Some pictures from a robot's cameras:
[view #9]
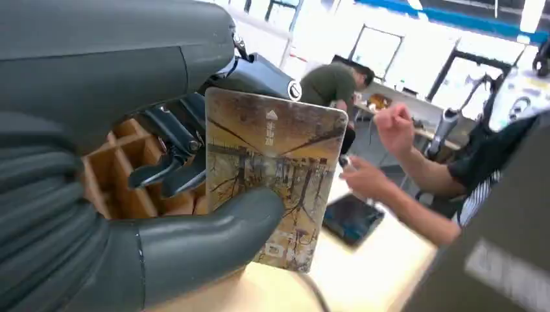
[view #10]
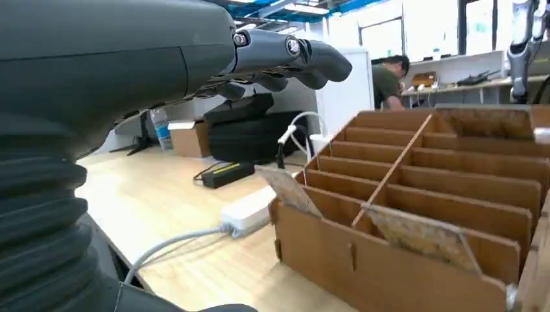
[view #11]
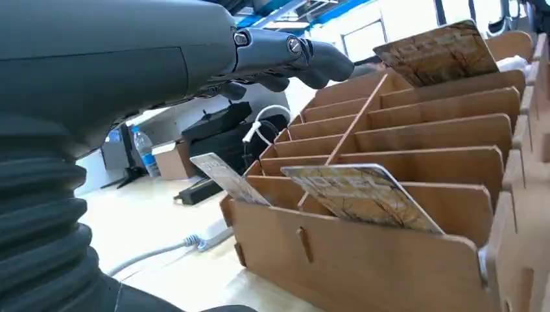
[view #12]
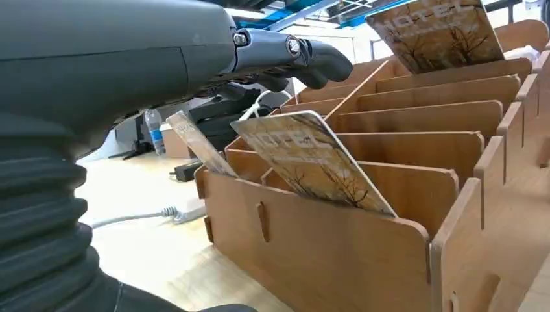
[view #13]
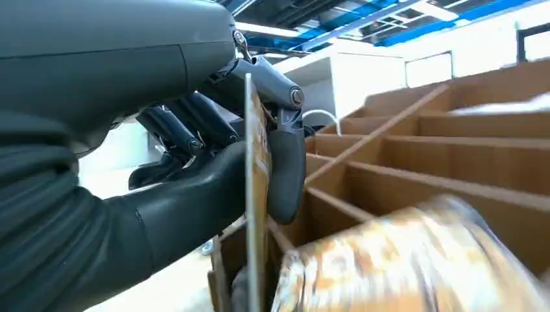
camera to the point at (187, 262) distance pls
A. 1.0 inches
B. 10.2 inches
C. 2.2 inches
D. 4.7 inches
B
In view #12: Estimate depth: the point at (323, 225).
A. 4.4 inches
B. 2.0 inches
A
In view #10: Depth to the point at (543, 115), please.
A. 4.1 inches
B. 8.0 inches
B
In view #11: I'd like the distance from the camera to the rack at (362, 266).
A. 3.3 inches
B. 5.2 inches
B
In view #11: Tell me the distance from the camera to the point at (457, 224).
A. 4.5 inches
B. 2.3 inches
A
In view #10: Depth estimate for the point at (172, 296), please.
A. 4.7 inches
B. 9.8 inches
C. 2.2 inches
B
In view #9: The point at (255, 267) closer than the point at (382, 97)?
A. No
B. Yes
B
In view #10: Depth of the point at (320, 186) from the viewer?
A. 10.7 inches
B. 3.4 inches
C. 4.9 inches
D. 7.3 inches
A
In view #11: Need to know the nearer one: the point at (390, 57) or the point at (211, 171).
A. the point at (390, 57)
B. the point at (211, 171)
A
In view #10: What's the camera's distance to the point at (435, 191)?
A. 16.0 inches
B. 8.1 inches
B
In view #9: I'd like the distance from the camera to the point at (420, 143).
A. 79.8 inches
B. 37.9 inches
A
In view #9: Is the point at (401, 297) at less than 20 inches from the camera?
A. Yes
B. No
A
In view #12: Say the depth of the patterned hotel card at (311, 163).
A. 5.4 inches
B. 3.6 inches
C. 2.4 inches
B
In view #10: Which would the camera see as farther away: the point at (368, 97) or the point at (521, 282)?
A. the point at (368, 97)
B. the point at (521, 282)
A
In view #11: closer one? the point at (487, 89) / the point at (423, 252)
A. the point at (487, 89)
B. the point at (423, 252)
B
